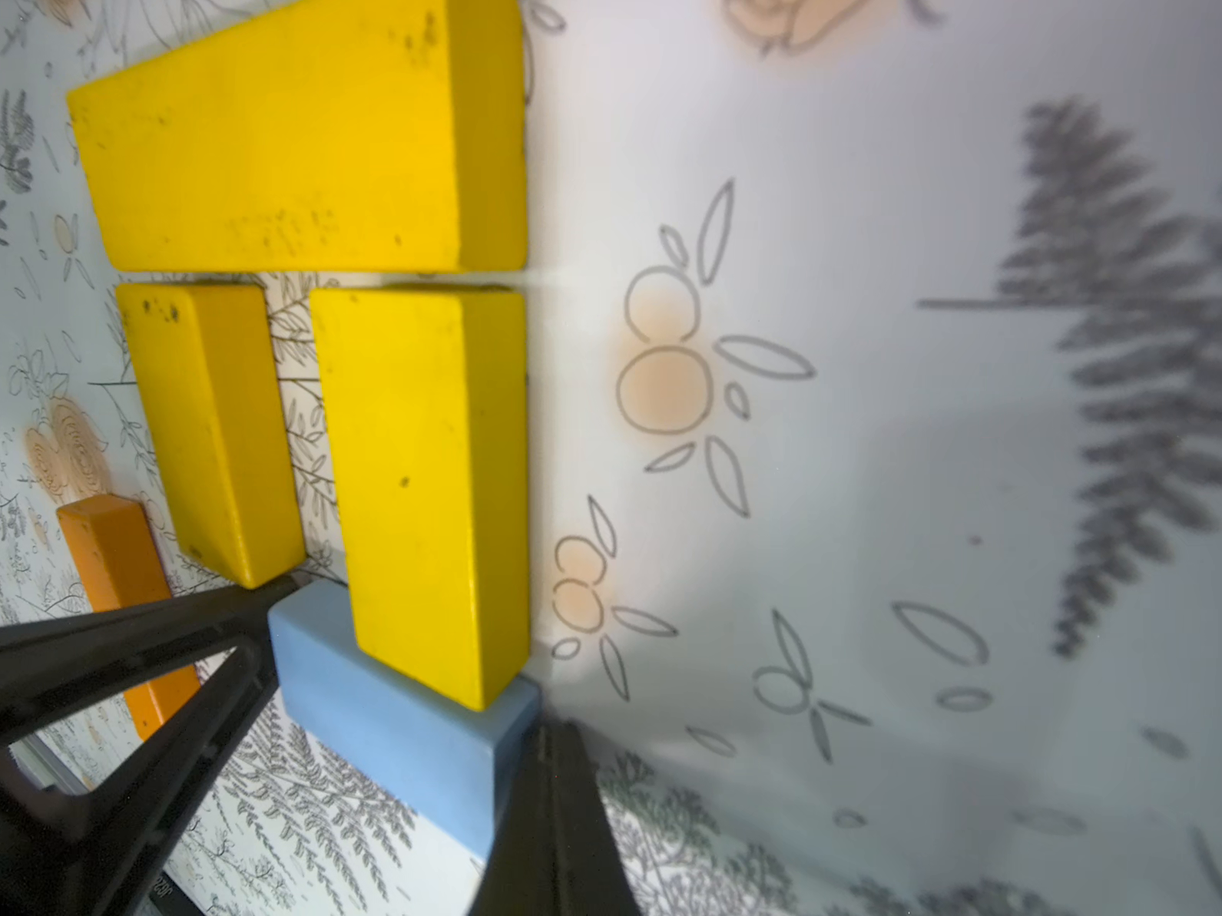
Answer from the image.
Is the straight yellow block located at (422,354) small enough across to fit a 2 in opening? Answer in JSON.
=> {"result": true}
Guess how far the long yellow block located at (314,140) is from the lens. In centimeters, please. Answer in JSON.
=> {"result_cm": 7}
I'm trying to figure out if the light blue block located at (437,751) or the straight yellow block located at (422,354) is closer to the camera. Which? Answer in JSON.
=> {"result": "straight yellow block"}
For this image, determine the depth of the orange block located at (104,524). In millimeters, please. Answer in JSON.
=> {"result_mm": 157}
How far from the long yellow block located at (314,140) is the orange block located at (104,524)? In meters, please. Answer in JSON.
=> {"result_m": 0.15}
